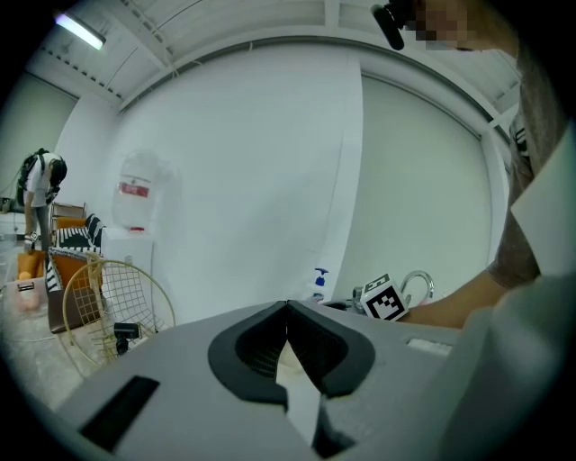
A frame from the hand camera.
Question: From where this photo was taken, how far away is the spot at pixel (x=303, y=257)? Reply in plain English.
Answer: Looking through the camera, the spot at pixel (x=303, y=257) is about 54.7 centimetres away.

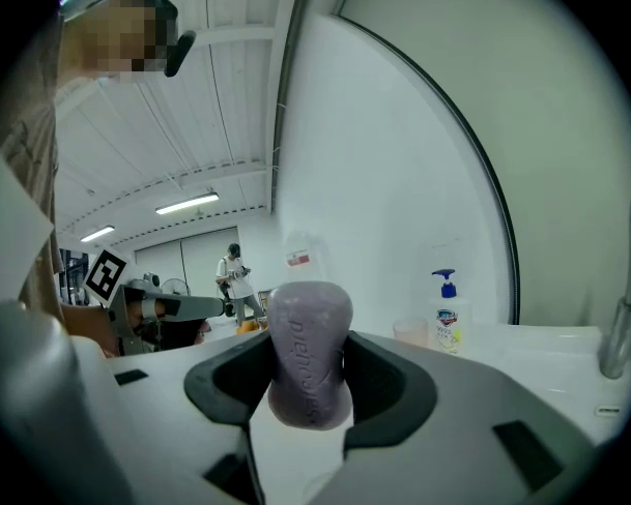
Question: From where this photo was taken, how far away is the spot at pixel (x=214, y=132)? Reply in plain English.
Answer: Looking through the camera, the spot at pixel (x=214, y=132) is about 156.1 centimetres away.

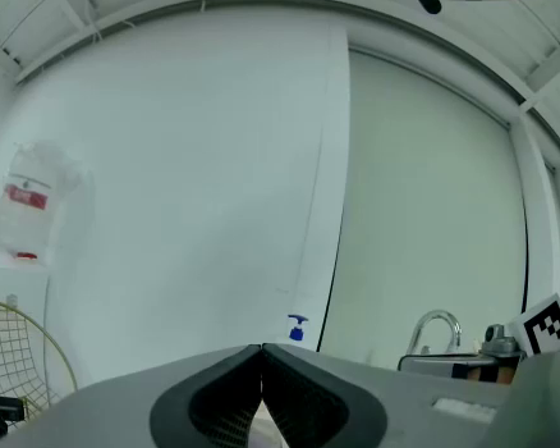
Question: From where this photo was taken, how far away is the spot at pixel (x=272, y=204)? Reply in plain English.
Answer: Looking through the camera, the spot at pixel (x=272, y=204) is about 57.7 centimetres away.

